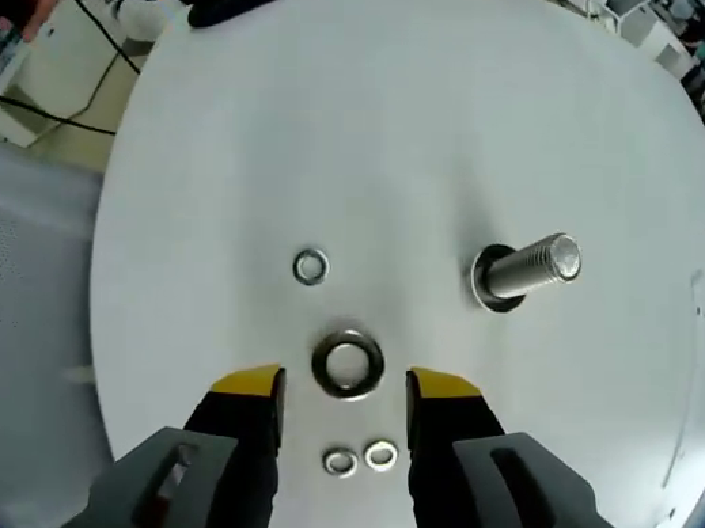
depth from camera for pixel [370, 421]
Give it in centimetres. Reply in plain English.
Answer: Pixel [370, 421] has a depth from the camera of 13.2 cm.
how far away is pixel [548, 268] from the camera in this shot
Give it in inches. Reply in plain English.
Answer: The distance between the lens and pixel [548, 268] is 3.3 in.
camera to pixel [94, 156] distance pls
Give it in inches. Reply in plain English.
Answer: Measured from the camera, pixel [94, 156] is 38.3 in away.
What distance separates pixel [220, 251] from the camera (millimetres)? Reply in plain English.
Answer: Looking through the camera, pixel [220, 251] is about 149 mm away.
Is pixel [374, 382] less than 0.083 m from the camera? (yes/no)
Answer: No
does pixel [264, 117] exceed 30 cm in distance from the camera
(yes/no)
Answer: No
